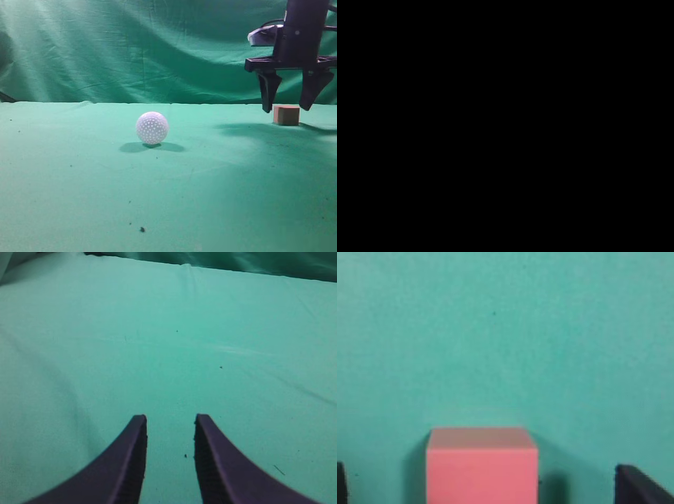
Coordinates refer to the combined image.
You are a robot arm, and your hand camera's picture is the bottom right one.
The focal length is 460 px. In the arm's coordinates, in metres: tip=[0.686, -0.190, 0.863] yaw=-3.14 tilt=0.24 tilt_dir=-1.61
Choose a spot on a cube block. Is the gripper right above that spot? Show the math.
Cube block: pixel (480, 490)
Where the gripper would land: (475, 434)
Offset right in the image ≈ 0.001 m
Offset up in the image ≈ -0.015 m
Image right, in the arm's axes = (cos(yaw), sin(yaw)) = (cos(-3.14), sin(-3.14)) = (-1.000, -0.002)
Image up, in the arm's axes = (-sin(yaw), cos(yaw)) = (0.002, -1.000)
Move = offset right × image right + offset up × image up = 0.001 × (-1.000, -0.002) + (-0.015) × (0.002, -1.000) = (-0.001, 0.015) m
Target = tip + move = (0.686, -0.190) + (-0.001, 0.015) = (0.685, -0.175) m
Length of the move = √((-0.001)² + 0.015²) = 0.015 m
Lined up (within 0.02 m)? 0.015 < 0.02, so yes
